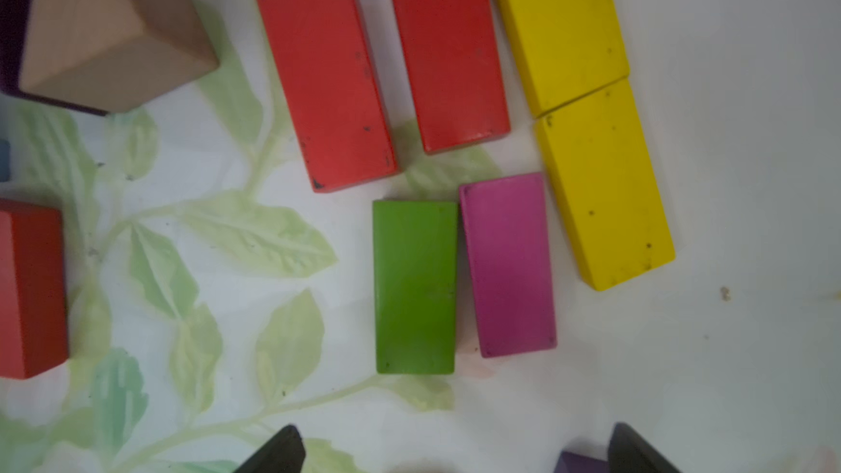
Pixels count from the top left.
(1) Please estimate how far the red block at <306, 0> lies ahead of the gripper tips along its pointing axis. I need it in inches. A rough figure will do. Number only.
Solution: 2
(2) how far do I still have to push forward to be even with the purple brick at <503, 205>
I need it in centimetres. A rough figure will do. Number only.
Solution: 4
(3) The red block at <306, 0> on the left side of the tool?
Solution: yes
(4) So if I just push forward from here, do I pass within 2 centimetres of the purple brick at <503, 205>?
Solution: no
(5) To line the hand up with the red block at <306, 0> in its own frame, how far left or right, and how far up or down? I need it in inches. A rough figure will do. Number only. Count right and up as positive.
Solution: [-2, 4]
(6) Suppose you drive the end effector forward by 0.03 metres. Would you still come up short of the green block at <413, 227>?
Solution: yes
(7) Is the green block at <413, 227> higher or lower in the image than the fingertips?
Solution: higher
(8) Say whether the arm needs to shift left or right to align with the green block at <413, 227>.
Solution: left
